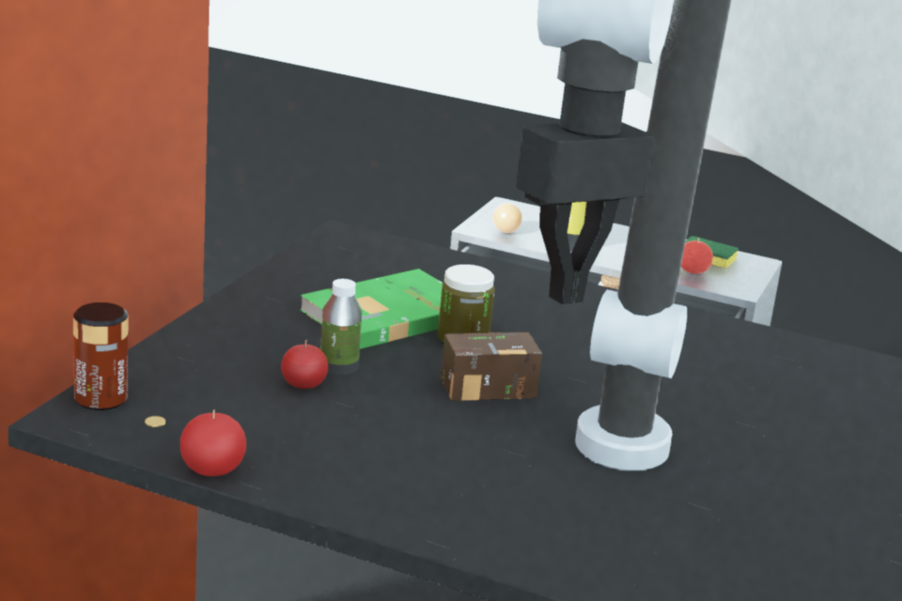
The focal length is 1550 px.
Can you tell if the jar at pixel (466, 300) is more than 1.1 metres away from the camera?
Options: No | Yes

Yes

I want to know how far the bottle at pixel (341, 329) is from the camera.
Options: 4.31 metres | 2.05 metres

2.05 metres

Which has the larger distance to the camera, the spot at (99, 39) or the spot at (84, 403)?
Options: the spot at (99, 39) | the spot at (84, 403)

the spot at (99, 39)

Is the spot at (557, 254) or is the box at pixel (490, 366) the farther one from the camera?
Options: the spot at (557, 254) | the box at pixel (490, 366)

the box at pixel (490, 366)

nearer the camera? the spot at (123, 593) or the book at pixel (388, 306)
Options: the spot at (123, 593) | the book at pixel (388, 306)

the book at pixel (388, 306)

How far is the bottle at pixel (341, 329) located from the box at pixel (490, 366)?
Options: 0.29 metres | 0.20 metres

0.20 metres

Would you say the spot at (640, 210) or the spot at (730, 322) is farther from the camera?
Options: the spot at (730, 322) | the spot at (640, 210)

the spot at (730, 322)

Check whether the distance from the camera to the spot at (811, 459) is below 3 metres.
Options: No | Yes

Yes

